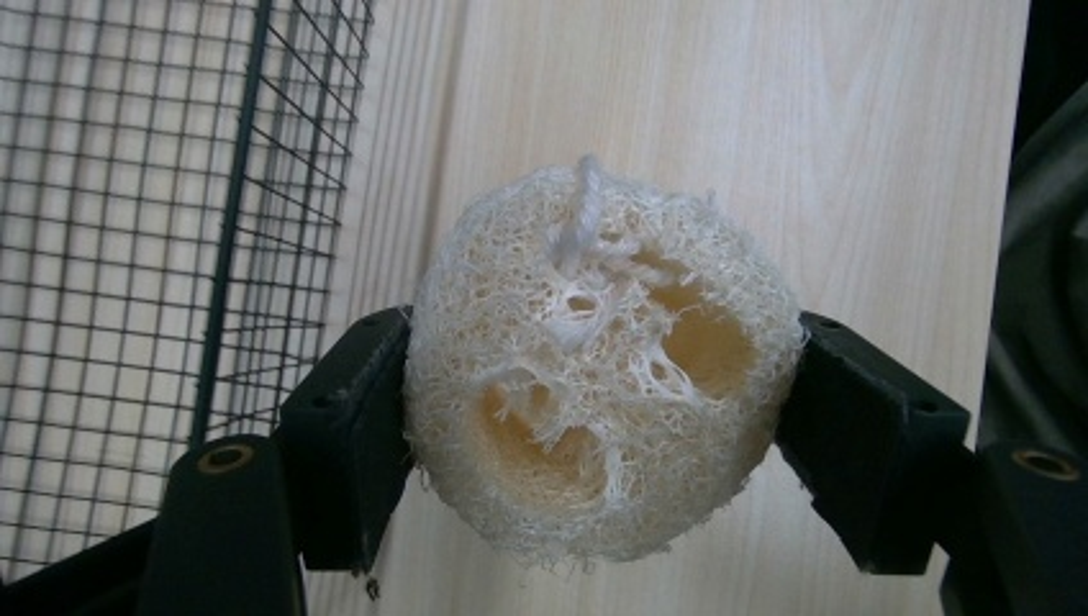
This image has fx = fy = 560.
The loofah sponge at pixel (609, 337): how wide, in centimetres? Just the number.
5.8

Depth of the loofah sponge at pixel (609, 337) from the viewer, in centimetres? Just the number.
7.8

